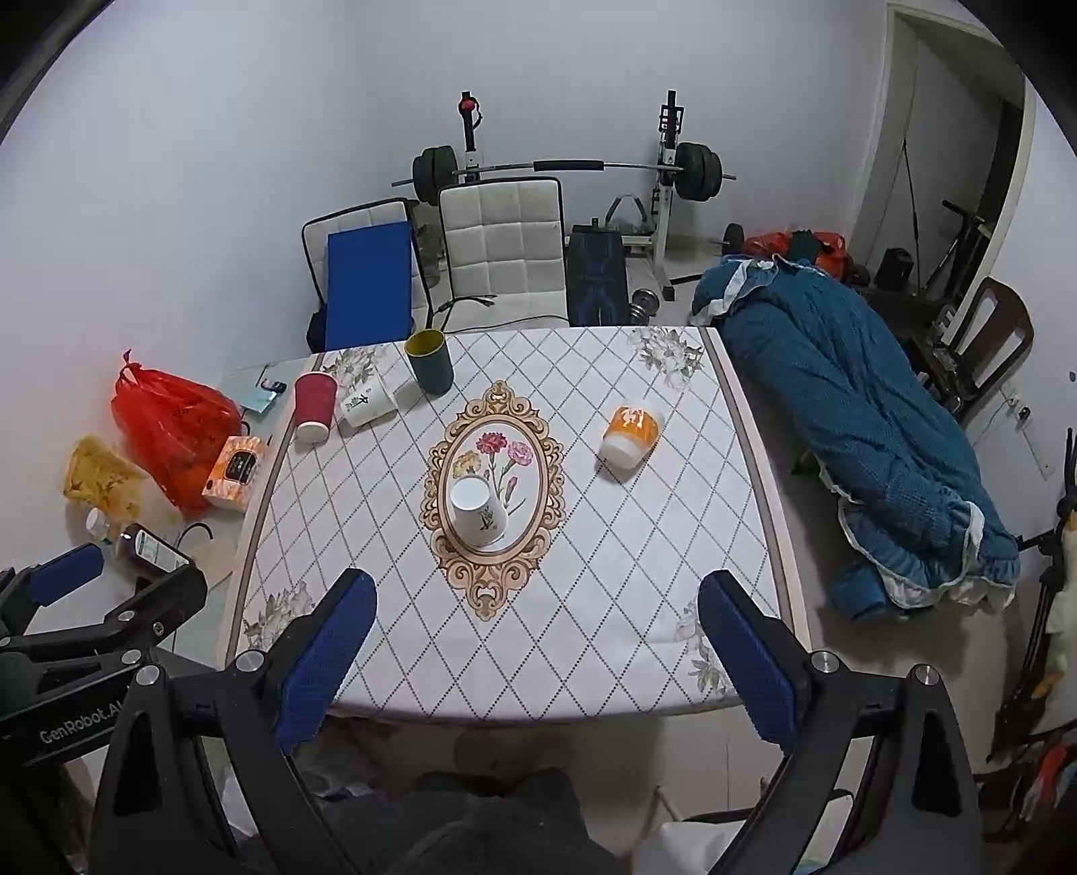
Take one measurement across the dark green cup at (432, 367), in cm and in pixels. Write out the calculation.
Actual size: about 12.9 cm
Edge pixels: (419, 330), (443, 394)
Size in pixels = sqrt((443 - 419)^2 + (394 - 330)^2) = 68 px
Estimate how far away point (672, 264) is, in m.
2.225
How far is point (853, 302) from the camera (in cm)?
132.6
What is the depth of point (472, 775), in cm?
92.4
